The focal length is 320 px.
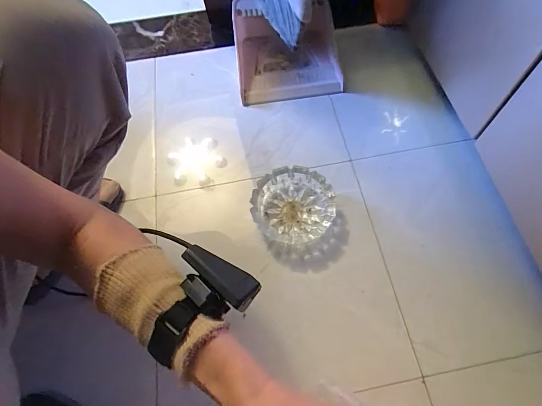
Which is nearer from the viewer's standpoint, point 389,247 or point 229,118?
point 389,247

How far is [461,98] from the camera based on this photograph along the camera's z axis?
3.391ft

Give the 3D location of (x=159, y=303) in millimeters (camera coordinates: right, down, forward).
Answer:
(-88, 80, 260)

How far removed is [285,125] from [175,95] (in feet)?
1.014

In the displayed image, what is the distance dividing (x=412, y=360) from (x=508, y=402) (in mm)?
149

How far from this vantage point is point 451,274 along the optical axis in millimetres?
526

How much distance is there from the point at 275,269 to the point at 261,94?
0.439 metres

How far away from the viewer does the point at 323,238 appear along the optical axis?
0.575 meters

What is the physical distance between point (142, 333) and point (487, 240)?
1.846 ft

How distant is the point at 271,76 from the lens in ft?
2.671

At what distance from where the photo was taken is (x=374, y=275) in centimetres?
53.8

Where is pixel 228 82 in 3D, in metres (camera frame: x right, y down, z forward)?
(-0.098, -0.284, 0.756)

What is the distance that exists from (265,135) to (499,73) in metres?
0.792

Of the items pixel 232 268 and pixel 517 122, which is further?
pixel 517 122

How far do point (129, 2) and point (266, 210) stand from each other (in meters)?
1.081

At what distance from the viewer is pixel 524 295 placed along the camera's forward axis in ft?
1.628

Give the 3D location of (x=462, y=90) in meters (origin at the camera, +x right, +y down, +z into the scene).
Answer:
(0.637, -0.374, 1.013)

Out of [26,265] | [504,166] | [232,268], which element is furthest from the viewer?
[504,166]

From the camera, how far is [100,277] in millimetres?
274

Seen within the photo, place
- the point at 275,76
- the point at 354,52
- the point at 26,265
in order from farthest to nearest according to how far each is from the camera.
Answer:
the point at 354,52 → the point at 275,76 → the point at 26,265

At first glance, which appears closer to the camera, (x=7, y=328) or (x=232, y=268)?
(x=232, y=268)

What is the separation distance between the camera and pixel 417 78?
101.3 cm

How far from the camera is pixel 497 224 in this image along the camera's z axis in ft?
1.804
